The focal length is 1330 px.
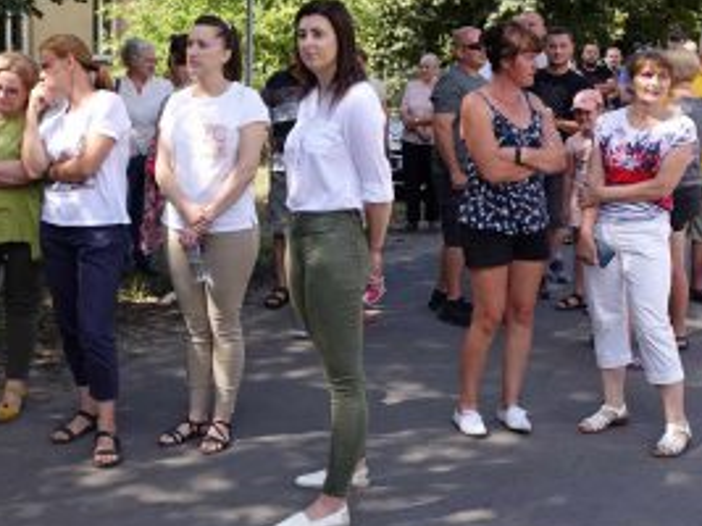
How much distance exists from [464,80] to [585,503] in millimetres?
4075

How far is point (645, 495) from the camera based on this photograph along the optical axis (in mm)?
5408

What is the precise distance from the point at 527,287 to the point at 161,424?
6.13 feet

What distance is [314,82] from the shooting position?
17.8 feet

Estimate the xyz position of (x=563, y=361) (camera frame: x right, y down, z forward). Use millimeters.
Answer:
(1240, 571, 7832)

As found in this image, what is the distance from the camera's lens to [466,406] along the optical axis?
20.6ft

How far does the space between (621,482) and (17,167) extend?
309cm

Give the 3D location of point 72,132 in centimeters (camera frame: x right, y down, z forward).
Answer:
(-128, -60, 606)

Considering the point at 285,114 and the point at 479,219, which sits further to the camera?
the point at 285,114

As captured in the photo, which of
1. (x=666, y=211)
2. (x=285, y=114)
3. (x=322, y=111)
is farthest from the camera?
(x=285, y=114)

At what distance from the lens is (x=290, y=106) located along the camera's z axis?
910 centimetres

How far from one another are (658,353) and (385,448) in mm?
1316

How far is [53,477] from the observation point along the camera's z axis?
5614 mm

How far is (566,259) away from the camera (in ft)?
34.4

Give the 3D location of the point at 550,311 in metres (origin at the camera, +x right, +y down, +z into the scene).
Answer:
(1.39, 0.34, 9.36)

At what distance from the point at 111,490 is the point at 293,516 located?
2.82 feet

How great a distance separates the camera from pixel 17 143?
635 cm

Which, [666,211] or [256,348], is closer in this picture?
[666,211]

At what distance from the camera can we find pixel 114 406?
5.99 metres

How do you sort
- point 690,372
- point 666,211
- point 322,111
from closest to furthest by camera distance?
point 322,111 → point 666,211 → point 690,372

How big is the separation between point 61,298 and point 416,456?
1.80 m

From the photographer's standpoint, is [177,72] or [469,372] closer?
[469,372]

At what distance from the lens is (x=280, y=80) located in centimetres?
946
